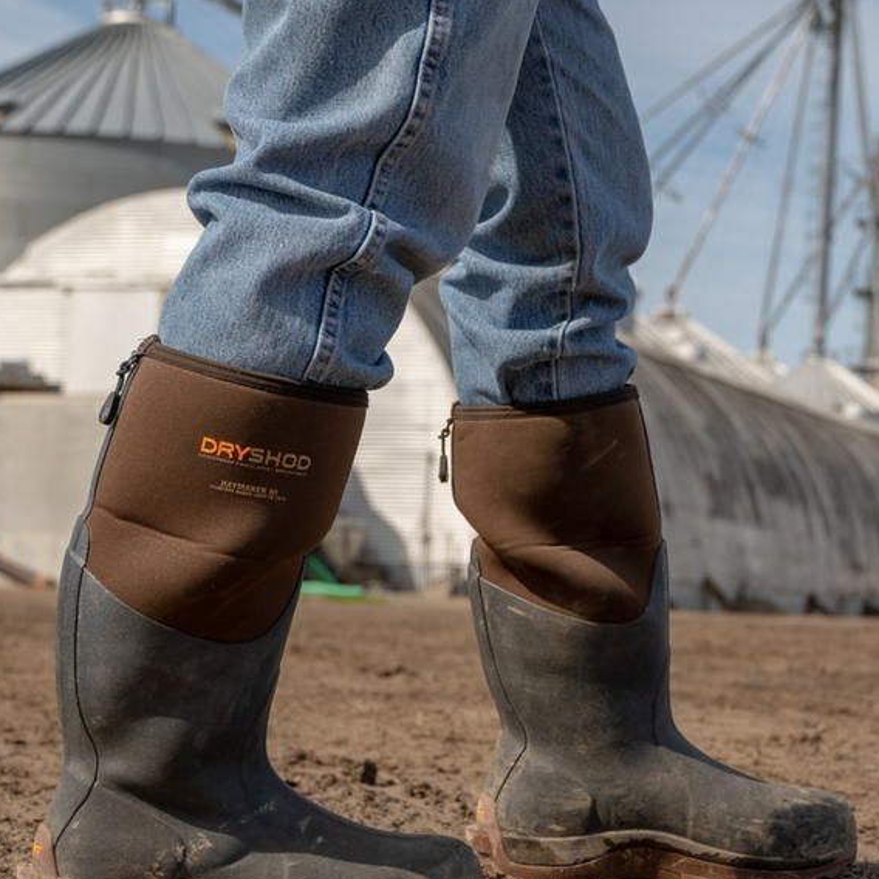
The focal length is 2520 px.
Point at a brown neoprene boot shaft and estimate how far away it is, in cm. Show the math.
Location: (215, 491)
Endpoints: (158, 621), (270, 376)
Span in the image = √((270 − 158)² + (621 − 376)²) = 269 px
Real span ≈ 17.5 cm
Depth = focal length × real span ÷ span in the image = 2520 × 17.5 ÷ 269 = 163.9 cm
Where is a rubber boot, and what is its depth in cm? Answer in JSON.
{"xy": [211, 683], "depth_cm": 169.2}
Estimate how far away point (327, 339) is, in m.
1.634
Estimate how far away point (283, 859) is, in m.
1.696
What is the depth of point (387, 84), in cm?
160.5
